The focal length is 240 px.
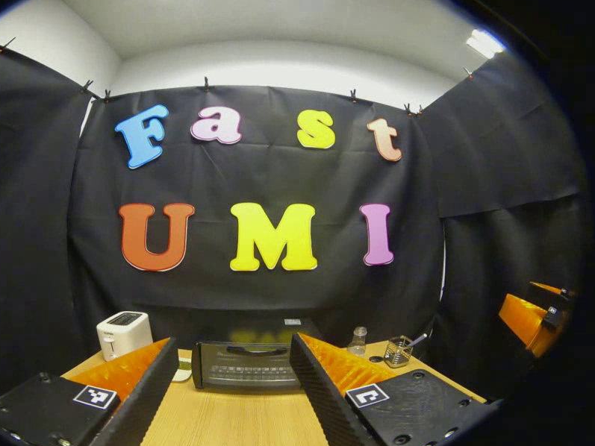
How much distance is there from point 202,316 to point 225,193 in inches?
21.46

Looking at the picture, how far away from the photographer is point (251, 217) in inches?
34.85

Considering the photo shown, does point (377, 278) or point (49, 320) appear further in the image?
point (377, 278)

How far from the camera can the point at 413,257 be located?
0.989 m

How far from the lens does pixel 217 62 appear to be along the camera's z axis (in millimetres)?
1049

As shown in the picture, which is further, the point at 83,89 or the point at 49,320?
the point at 83,89

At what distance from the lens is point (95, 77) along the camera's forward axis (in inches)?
28.65

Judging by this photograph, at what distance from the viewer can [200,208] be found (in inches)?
33.26

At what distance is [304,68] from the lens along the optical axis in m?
1.151

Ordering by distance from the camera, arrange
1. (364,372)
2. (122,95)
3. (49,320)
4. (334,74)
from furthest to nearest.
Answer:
(334,74)
(122,95)
(49,320)
(364,372)

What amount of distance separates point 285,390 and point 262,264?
20.42 inches

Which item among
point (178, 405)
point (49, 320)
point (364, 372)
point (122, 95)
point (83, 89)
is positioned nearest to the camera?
point (364, 372)

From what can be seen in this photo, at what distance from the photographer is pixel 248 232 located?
87.4cm

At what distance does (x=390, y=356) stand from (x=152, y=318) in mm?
884

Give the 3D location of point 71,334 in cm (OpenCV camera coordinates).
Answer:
(-86.1, 51.0, 51.8)

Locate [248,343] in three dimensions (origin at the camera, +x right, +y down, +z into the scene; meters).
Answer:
(-0.097, 0.316, 0.479)

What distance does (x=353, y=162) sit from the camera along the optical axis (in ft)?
3.317

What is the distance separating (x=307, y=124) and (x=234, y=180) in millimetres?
465

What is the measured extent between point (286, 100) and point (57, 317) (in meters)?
1.466

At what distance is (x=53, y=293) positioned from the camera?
485 mm

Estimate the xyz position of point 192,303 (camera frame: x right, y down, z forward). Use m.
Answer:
(-0.376, 0.341, 0.775)

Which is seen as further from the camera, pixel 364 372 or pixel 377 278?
pixel 377 278

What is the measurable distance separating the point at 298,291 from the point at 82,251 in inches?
34.77
